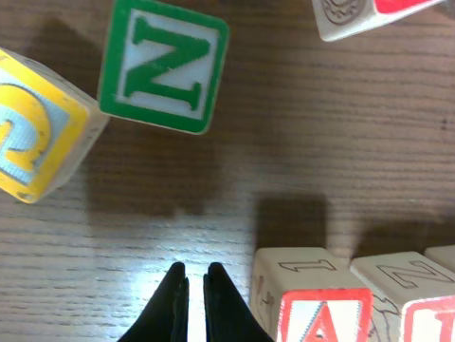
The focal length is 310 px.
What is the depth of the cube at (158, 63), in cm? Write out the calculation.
True span ~ 2.9 cm
Opposite edges: (105, 52), (220, 77)
Span in the image = sqrt((220 - 105)**2 + (77 - 52)**2) = 118 px
Depth = focal length * true span / span in the image = 310 * 2.9 / 118 = 7.6 cm
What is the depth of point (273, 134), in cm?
11.4
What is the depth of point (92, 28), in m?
0.10
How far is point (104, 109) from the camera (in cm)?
7.8
